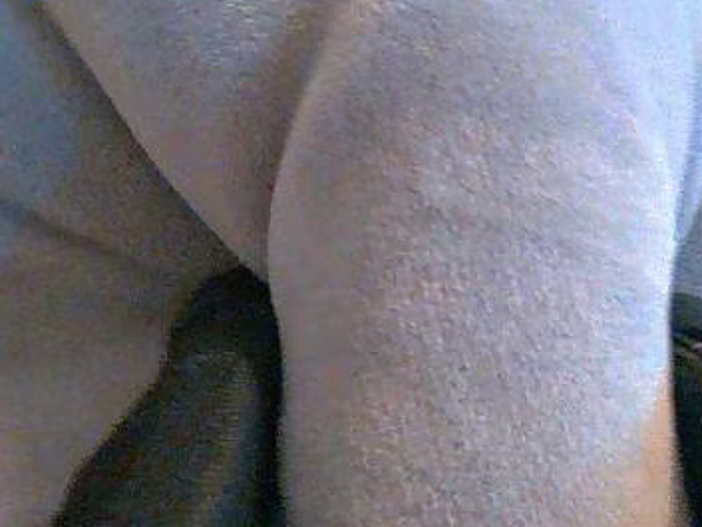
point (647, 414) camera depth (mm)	69
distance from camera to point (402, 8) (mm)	71
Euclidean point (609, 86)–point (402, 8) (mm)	22
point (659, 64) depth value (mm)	86
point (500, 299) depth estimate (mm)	68
